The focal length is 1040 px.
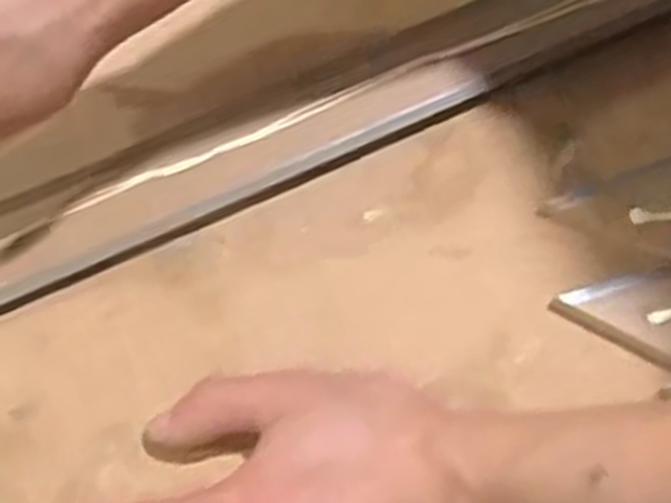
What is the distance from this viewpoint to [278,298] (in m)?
0.44

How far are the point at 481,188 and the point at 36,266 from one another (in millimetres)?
194

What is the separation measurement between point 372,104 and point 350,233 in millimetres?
61

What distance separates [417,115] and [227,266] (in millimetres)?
108

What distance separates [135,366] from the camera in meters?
0.43

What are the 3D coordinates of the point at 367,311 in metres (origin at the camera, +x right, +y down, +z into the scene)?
(0.013, 0.025, 0.443)

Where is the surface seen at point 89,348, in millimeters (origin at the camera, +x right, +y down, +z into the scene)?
(-102, 40, 435)

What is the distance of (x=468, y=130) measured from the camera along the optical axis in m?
0.47

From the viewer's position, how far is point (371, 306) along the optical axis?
1.454 feet

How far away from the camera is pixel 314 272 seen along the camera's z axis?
447 millimetres

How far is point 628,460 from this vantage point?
1.030 feet

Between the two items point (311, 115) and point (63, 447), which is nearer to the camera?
point (63, 447)

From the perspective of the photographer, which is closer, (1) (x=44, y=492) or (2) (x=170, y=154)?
(1) (x=44, y=492)

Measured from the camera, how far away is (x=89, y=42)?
1.202 ft

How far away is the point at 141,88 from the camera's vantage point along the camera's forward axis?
0.48 meters

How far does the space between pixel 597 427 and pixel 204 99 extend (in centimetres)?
23.7

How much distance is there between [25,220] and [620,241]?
253 millimetres

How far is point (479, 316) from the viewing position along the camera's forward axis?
441 millimetres

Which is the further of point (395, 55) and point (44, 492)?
point (395, 55)

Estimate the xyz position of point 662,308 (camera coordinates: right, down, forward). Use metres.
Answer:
(0.130, 0.022, 0.426)

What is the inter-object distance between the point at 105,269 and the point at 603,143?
0.22 metres
